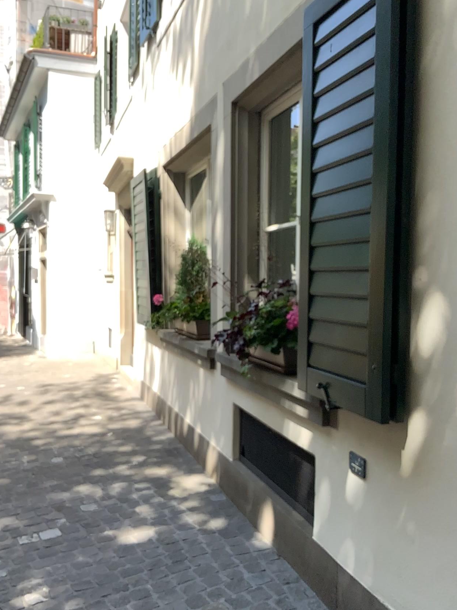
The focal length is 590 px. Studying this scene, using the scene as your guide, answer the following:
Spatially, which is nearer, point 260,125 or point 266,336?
point 266,336

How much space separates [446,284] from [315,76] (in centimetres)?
102

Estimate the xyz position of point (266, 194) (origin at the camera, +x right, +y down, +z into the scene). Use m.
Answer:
(0.23, -0.67, 3.60)

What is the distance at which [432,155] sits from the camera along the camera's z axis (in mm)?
1788

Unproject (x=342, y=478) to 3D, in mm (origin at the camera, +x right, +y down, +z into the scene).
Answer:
(449, 684, 2326)

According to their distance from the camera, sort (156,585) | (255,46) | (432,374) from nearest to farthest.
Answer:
(432,374), (156,585), (255,46)

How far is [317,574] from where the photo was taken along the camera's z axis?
2.49 m

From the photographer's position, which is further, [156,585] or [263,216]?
[263,216]

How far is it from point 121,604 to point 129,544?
566 millimetres

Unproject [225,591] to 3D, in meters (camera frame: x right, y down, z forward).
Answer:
(-0.01, 1.25, 2.57)

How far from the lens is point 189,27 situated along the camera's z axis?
4465 mm

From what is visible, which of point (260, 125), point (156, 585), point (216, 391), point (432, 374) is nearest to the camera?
point (432, 374)

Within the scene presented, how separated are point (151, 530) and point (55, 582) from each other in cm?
64

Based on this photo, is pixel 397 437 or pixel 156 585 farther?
pixel 156 585

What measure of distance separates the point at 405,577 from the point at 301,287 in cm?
111

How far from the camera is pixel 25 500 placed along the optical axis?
368cm

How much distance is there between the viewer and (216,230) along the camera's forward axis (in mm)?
3711

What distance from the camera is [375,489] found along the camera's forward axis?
6.89ft

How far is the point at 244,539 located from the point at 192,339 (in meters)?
1.72

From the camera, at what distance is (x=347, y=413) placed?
7.47 ft

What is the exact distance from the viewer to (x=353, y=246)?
6.69 feet

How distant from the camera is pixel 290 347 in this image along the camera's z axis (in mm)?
2758

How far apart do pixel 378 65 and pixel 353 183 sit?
373mm
